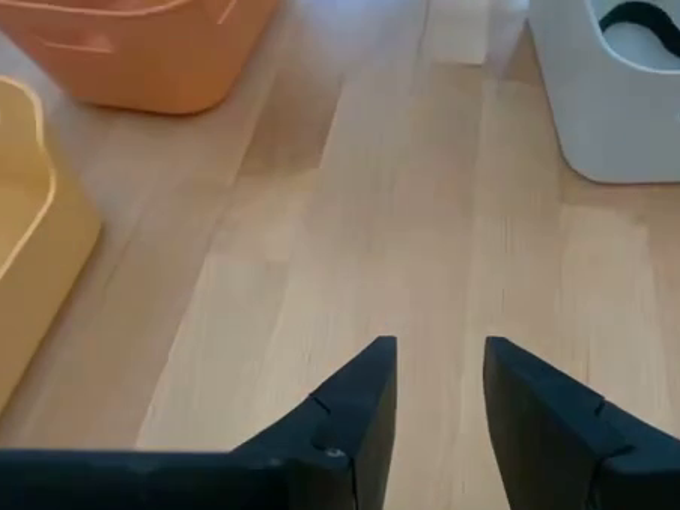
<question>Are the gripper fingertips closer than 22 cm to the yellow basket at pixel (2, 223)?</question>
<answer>no</answer>
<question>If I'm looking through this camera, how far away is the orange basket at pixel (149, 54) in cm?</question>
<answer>26.2 cm</answer>
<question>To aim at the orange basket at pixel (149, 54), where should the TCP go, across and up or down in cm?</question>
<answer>left: 14.1 cm, then up: 7.8 cm</answer>
